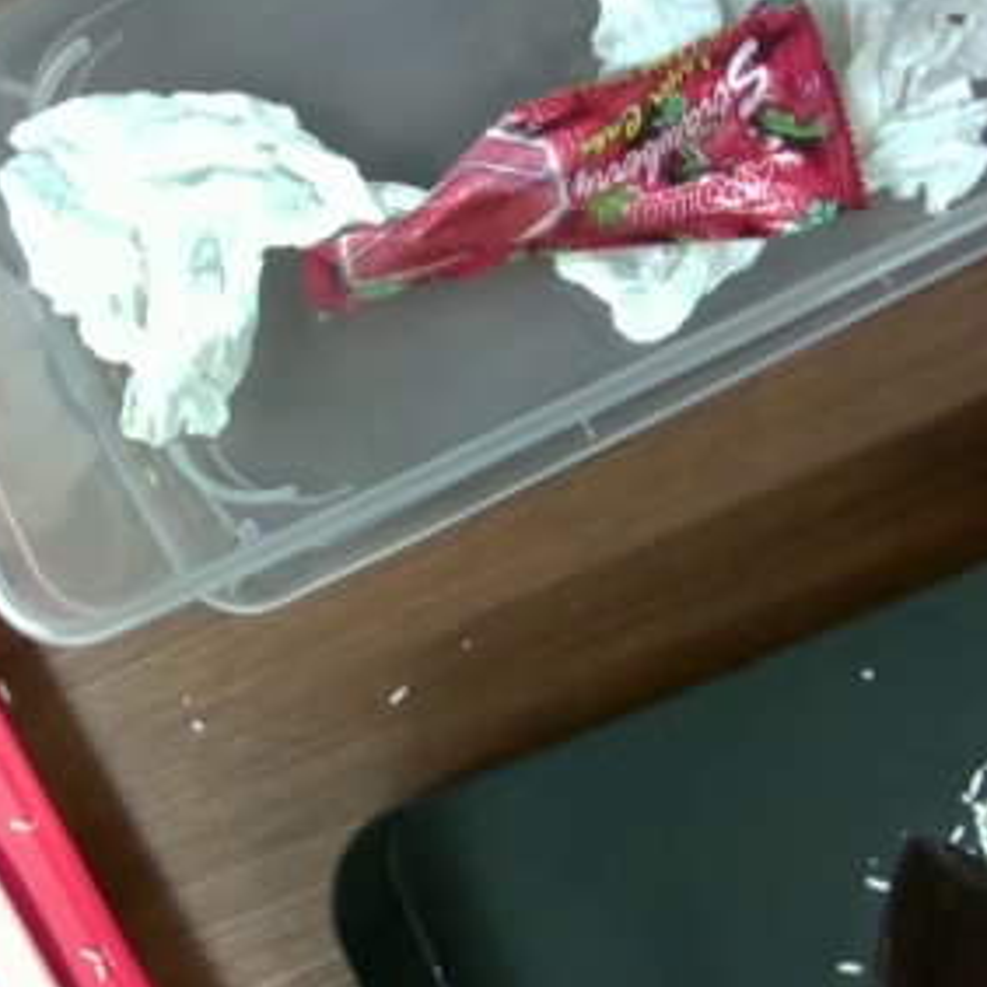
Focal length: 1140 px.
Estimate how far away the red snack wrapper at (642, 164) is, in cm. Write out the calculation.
Physical span ≈ 13.4 cm
Edges: (308, 282), (839, 95)
Span in pixels = √((839 - 308)² + (282 - 95)²) = 563 px
Distance = focal length × physical span / span in pixels = 1140 × 13.4 / 563 = 27.1 cm
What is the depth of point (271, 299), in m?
0.32
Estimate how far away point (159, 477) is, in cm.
31.4
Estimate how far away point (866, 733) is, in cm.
29.0
